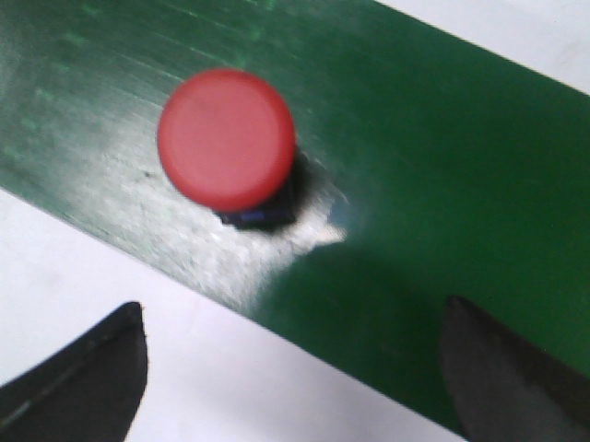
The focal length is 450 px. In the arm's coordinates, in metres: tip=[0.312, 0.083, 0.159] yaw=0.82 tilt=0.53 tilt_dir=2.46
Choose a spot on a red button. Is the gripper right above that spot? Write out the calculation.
Red button: pixel (226, 131)
Going straight down, the gripper lands at: (309, 316)
Error right in the picture ~ -0.018 m
Error up in the picture ~ 0.052 m
Picture right, in the arm's axes = (cos(yaw), sin(yaw)) = (cos(0.82), sin(0.82)) = (0.682, 0.731)
Picture up, in the arm's axes = (-sin(yaw), cos(yaw)) = (-0.731, 0.682)
Move = error right * picture right + error up * picture up = -0.018 * (0.682, 0.731) + 0.052 * (-0.731, 0.682) = (-0.050, 0.022) m
New position = tip + move = (0.312, 0.083) + (-0.050, 0.022) = (0.262, 0.105) m
Distance to move = sqrt((-0.050)**2 + 0.022**2) = 0.055 m
Lined up (within 0.02 m)? 0.055 >= 0.02, so no
